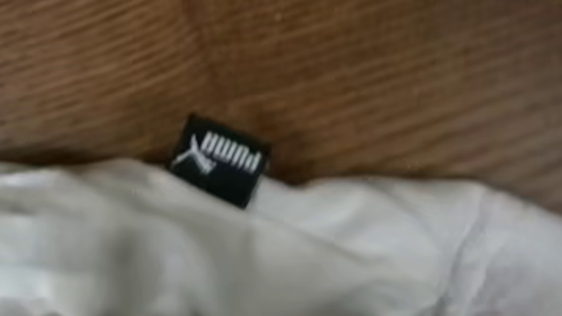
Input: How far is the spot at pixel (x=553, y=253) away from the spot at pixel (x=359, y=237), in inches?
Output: 1.5
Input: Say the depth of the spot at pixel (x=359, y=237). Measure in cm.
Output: 9.5
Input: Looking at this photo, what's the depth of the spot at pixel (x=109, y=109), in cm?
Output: 10.2
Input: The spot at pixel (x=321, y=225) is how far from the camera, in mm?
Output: 95
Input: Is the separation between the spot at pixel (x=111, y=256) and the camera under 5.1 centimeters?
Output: no
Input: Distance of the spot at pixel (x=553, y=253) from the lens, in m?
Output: 0.100
